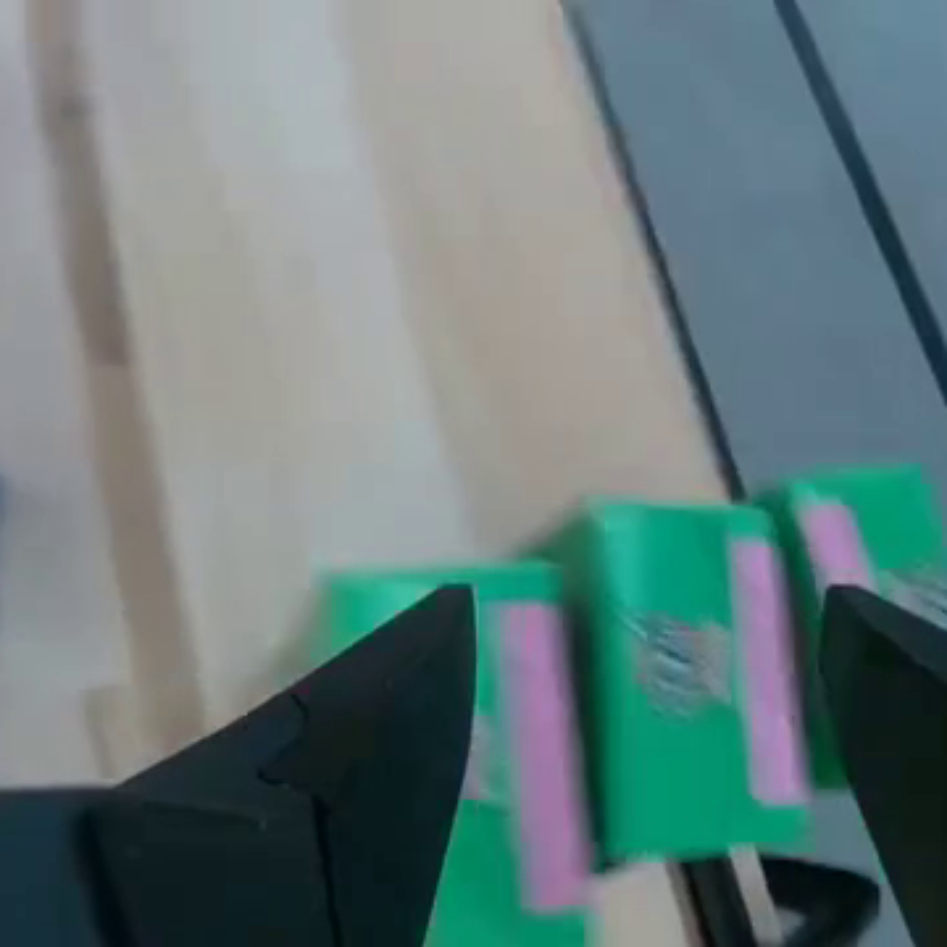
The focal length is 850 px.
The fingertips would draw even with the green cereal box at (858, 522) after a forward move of 8.5 centimeters.
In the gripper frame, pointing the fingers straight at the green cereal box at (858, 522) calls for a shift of 5.5 centimeters to the right and 2.2 centimeters down.
